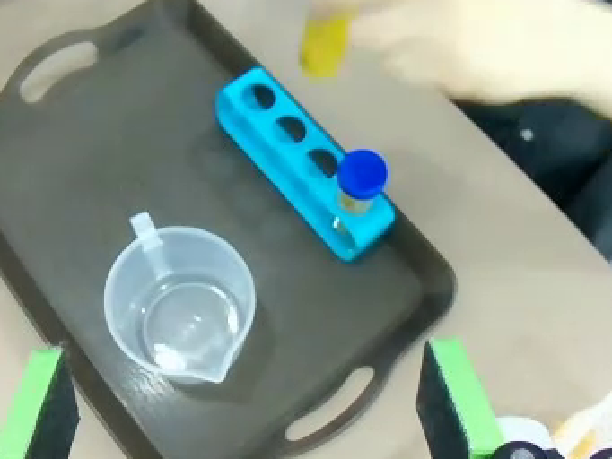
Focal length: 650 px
Give the 3D distance separating the blue rack located at (x=293, y=155) and the spot at (x=291, y=458). (Unit: inches)
~9.0 in
Guess how far the blue rack located at (x=293, y=155) is from the lens. (Unit: inches)
~19.7 in
Estimate how far from the lens the dark tray located at (x=20, y=181) is. (Unit: inches)
~20.9 in
At what distance from the camera does the spot at (x=133, y=203) appear, in inches?
~21.1 in
I'd like to know how much farther the spot at (x=243, y=34) is than the spot at (x=291, y=458) from where the camera is. (Unit: inches)
~5.7 in
Roughly how far is the spot at (x=133, y=203) from the dark tray located at (x=20, y=181) in the actual scene, in inches?
~4.2 in
How far is the spot at (x=230, y=239) from me, looking through this camera, in inches?
~21.0 in
Kindly provide the distance between the spot at (x=230, y=239) and the spot at (x=577, y=291). (Unit: inches)
~12.2 in
